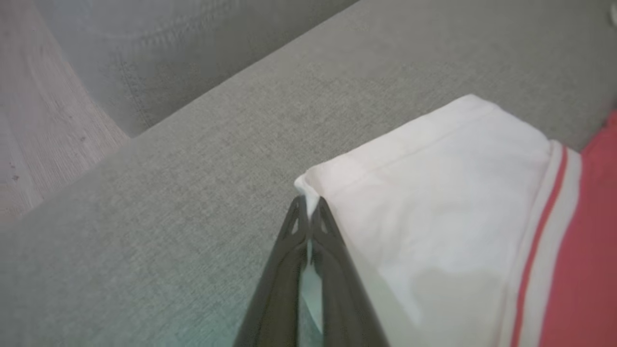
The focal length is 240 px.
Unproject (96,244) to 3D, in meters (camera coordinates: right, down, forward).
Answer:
(-0.107, 0.030, 0.114)

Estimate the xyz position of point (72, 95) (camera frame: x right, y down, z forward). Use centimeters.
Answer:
(-57.7, -21.7, 54.4)

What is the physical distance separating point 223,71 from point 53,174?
512mm

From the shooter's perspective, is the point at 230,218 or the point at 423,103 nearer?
the point at 230,218

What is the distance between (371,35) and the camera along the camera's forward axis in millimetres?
183

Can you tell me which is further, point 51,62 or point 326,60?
point 51,62

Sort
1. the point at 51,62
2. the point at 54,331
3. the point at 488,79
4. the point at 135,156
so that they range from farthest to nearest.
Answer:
the point at 51,62
the point at 488,79
the point at 135,156
the point at 54,331

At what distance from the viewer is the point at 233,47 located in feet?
0.85

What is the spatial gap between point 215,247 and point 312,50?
0.15 meters

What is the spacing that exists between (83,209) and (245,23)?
0.24 metres

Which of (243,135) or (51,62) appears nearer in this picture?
(243,135)

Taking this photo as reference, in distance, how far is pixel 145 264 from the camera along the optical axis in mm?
110

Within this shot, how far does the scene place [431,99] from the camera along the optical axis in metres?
0.16

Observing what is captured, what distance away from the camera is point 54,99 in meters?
0.54

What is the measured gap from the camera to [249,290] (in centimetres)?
10.7

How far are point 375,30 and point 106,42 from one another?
0.24 meters

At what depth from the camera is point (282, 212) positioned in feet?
0.40

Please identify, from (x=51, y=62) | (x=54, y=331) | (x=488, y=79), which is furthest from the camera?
(x=51, y=62)

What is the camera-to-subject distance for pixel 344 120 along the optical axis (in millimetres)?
147

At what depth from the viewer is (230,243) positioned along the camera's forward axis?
11.5cm

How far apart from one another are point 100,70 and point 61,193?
147mm

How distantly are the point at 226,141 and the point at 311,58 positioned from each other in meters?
0.09

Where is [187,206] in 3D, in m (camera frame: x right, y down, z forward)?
(-0.063, 0.012, 0.122)
